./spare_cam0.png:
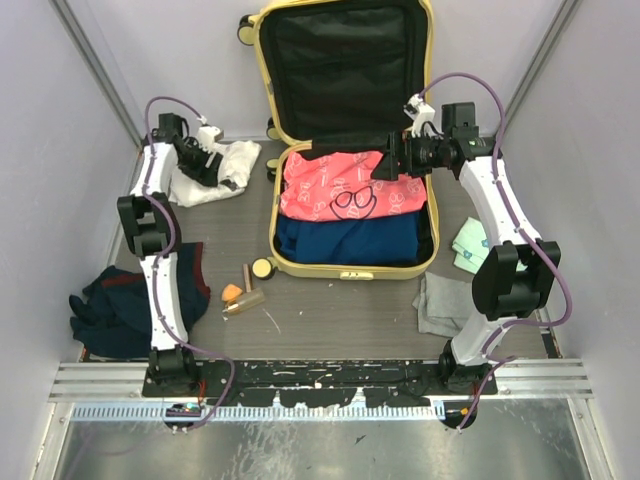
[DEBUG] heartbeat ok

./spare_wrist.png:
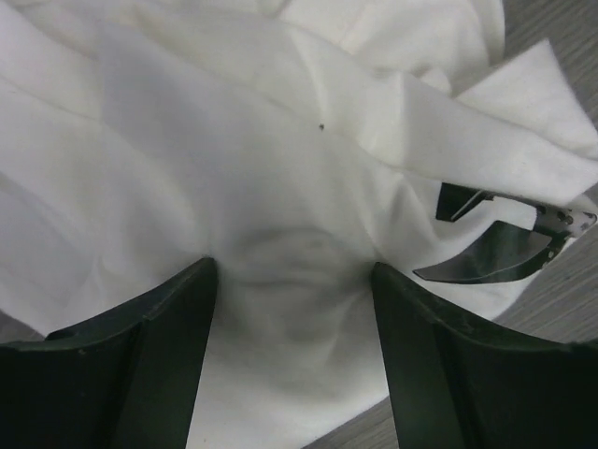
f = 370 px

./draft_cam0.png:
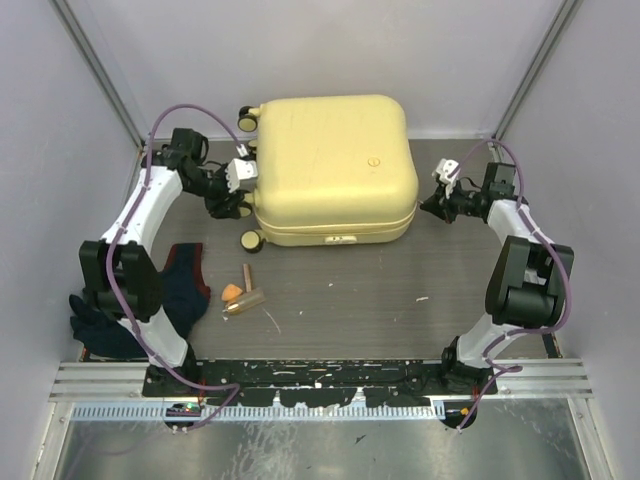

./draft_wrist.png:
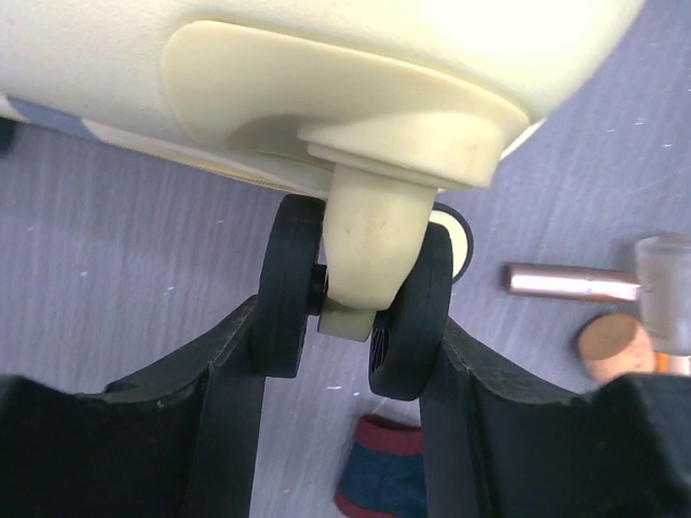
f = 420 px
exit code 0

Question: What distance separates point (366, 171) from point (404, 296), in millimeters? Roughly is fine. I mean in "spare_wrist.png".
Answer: I get 47 millimeters.

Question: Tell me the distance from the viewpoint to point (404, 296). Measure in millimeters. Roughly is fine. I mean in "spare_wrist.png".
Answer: Depth: 106 millimeters.

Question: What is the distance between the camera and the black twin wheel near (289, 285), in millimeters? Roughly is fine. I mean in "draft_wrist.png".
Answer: The black twin wheel near (289, 285) sits about 108 millimeters away.

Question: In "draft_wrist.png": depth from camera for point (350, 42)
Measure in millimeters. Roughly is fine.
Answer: The depth is 68 millimeters.

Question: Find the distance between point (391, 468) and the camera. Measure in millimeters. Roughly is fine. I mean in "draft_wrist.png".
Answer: 306 millimeters, roughly.

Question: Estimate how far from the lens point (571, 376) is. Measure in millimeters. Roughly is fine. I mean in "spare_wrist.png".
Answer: Maybe 46 millimeters.

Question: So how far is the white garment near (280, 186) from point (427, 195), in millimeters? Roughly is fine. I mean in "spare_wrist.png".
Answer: approx 52 millimeters

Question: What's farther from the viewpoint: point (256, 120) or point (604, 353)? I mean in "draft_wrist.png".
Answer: Point (604, 353), I'd say.

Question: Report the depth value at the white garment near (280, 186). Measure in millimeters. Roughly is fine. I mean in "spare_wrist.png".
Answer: I'd say 128 millimeters.

